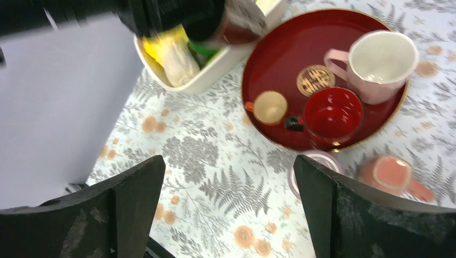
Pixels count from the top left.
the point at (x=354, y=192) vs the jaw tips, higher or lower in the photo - Lower.
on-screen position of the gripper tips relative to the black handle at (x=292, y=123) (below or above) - Below.
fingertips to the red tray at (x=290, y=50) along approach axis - 0.376 m.
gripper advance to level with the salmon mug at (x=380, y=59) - 0.204 m.
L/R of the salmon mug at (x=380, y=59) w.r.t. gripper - Right.
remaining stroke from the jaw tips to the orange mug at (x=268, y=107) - 0.227 m.
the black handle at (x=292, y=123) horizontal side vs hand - Right.
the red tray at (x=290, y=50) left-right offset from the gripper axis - Right 0.132 m.
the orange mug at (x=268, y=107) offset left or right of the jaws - Right 0.071 m.
